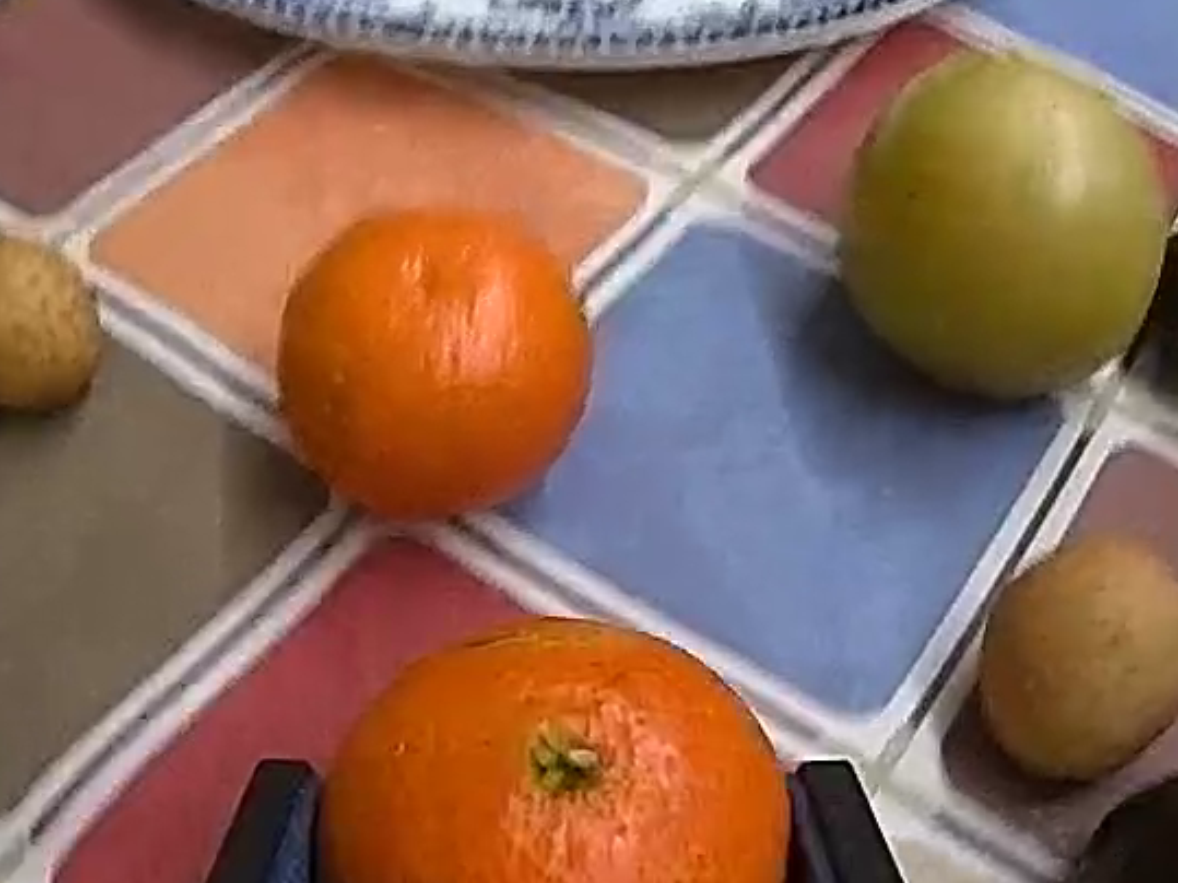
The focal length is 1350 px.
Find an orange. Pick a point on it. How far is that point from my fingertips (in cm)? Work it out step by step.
Where the fingertips would meet: at (549, 807), depth ≈ 13.1 cm
Orange: at (558, 853), depth ≈ 9.4 cm
Ahead = object depth − fingertip depth = 9.4 − 13.1 = -3.7 cm
Right of the fingertips ≈ 0.1 cm
Down from the fingertips ≈ -0.6 cm
Straight-line distance = √(ahead² + right² + down²) = √((-3.7)² + 0.1² + (-0.6)²) = 3.7 cm
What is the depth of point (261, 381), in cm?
19.1
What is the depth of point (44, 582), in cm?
16.9
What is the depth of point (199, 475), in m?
0.181
